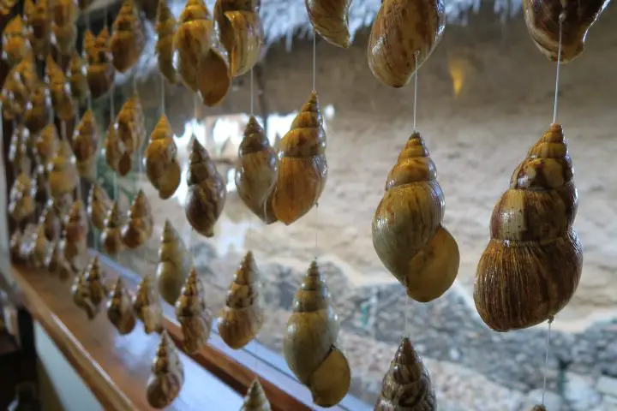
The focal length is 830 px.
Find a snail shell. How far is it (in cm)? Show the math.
Position in the image: (532, 241)
Endpoints: (512, 328), (558, 124)
Span in the image = √((558 − 512)² + (328 − 124)²) = 209 px
True span ≈ 9.8 cm
Depth = focal length × true span ÷ span in the image = 830 × 9.8 ÷ 209 = 38.9 cm
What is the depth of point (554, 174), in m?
0.39
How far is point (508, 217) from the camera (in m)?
0.39
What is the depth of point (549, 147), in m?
0.39
